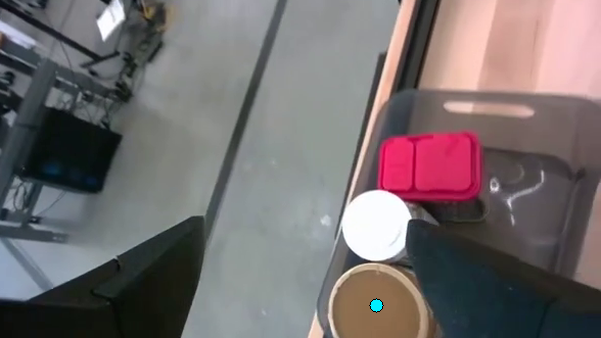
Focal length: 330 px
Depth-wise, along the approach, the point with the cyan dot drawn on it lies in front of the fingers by 54 millimetres.
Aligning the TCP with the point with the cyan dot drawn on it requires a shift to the right.
